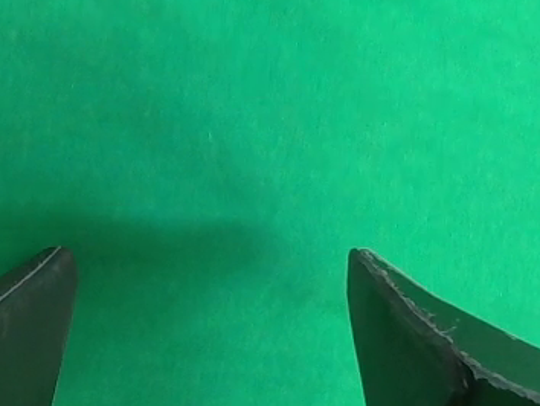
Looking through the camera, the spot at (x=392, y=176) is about 20.5 cm away.
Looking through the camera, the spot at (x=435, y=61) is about 20.8 cm away.
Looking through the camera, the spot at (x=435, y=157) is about 21.4 cm away.
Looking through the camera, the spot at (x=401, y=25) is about 19.8 cm away.
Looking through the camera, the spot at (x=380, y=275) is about 12.4 cm away.
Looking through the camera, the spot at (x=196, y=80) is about 16.3 cm away.
